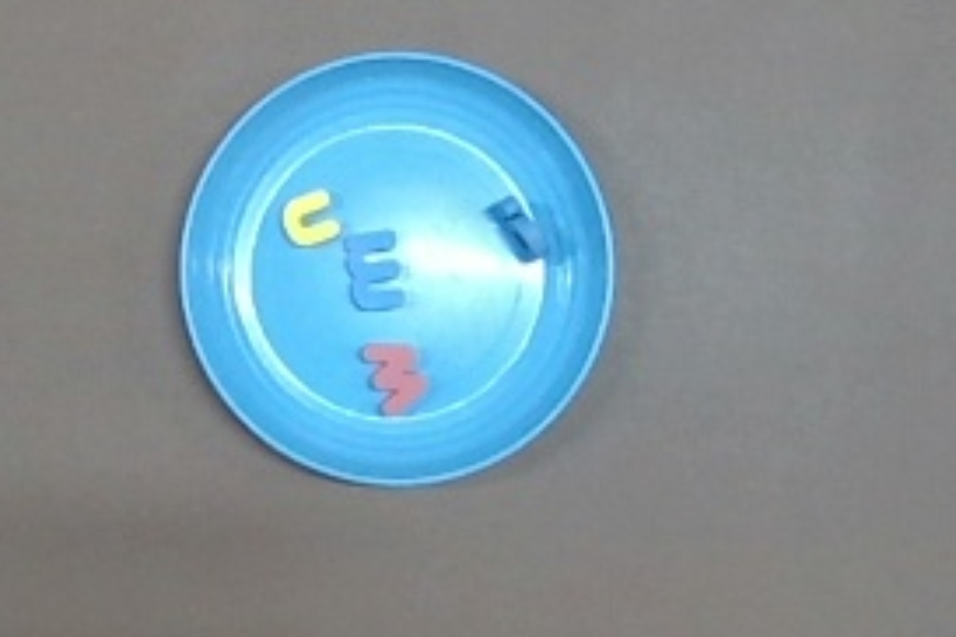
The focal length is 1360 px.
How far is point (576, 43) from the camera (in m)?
0.636
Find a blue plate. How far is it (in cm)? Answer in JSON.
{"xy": [393, 246], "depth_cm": 63.6}
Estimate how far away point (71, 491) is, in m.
0.643
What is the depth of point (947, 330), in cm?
64.2
